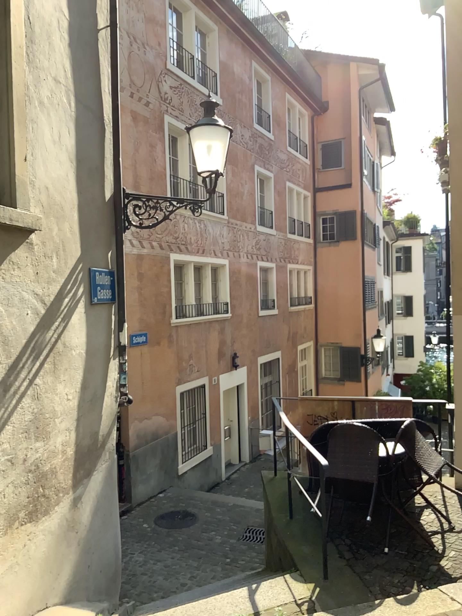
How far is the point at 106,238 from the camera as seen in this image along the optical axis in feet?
15.3

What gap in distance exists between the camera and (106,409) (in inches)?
185

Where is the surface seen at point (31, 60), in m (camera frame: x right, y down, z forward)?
(-1.38, -1.69, 3.51)

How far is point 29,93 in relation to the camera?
3457 millimetres

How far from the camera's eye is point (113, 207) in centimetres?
478

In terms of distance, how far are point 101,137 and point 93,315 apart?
5.28 ft

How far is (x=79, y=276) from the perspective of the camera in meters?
4.13

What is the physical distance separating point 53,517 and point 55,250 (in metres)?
1.94

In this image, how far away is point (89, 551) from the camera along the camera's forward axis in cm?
449

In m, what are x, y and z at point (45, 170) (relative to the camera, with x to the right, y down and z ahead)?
(-1.31, -0.95, 3.61)

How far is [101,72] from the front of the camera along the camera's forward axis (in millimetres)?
4656

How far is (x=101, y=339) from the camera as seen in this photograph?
4.56 m

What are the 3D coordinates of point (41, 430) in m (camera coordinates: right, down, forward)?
(-1.32, 0.86, 3.55)

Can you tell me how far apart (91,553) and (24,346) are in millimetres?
2292

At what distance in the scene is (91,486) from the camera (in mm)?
4445
